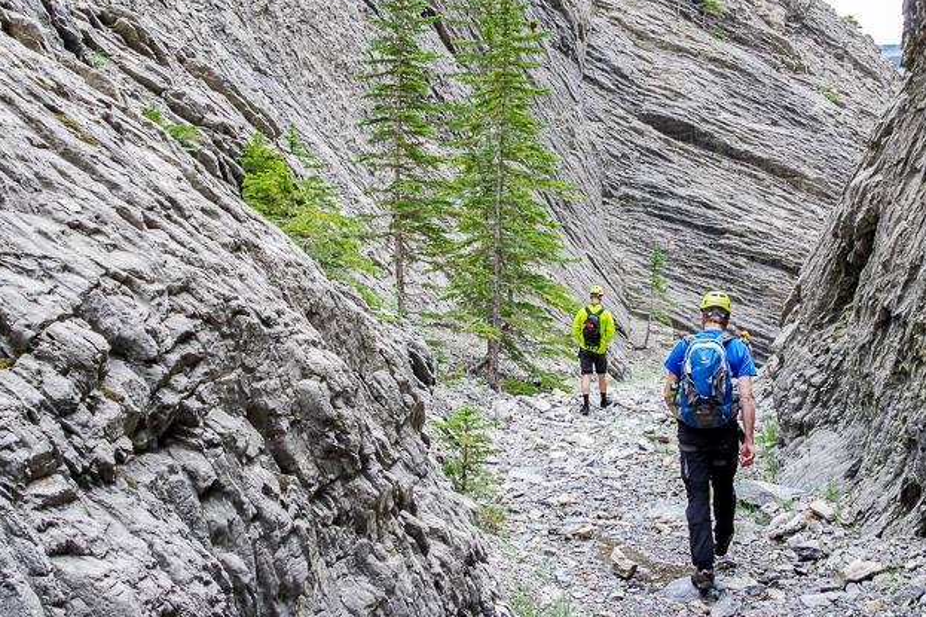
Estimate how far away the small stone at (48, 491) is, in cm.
331.9
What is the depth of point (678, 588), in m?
6.96
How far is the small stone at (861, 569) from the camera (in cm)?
671.5
